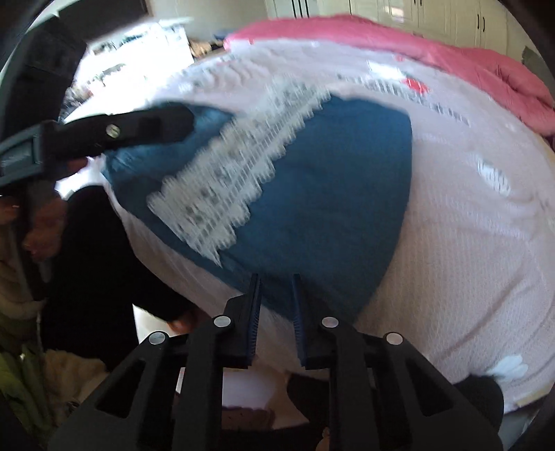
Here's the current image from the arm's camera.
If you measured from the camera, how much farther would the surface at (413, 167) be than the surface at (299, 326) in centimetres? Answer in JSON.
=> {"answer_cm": 7.7}
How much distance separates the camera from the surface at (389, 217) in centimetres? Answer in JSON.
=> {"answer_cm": 12.1}
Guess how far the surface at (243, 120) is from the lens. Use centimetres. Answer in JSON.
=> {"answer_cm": 18.7}
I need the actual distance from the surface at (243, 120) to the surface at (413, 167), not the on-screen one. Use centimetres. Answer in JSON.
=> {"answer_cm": 16.5}
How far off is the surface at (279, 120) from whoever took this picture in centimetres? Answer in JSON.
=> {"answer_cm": 17.2}
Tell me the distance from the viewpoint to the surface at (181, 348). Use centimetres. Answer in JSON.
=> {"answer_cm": 6.5}
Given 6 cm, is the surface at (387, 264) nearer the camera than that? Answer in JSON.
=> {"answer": false}
